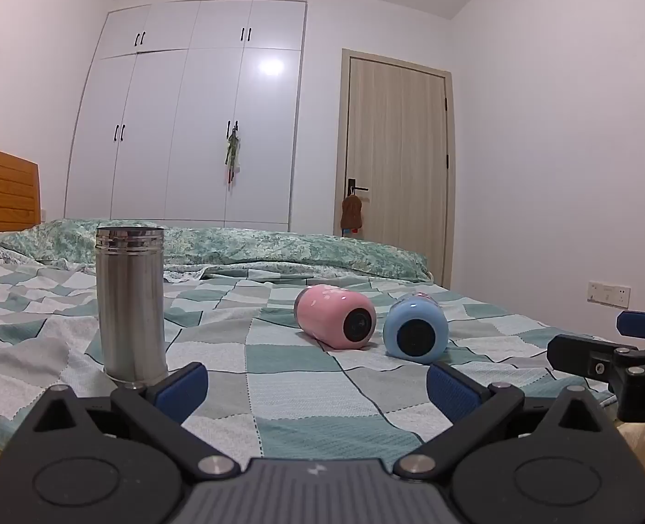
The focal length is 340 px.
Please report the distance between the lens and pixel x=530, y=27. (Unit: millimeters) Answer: The depth is 1493 mm.
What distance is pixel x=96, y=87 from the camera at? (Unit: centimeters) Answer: It's roughly 201.9 cm from the lens.
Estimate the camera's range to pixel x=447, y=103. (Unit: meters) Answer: 2.464 m, roughly.
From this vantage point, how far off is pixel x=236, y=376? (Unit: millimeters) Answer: The camera is 325 mm from pixel x=236, y=376.
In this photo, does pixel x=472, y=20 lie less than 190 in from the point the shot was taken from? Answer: Yep.
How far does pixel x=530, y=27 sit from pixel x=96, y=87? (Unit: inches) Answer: That's roughly 122.5 in.
